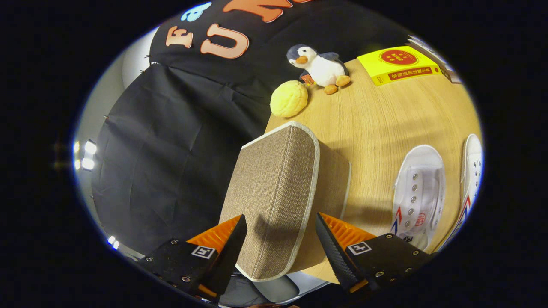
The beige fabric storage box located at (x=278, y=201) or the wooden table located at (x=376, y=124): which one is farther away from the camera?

The wooden table

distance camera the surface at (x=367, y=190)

222 mm

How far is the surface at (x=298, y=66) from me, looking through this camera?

358 mm

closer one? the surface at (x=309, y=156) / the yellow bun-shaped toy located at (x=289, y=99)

The surface at (x=309, y=156)

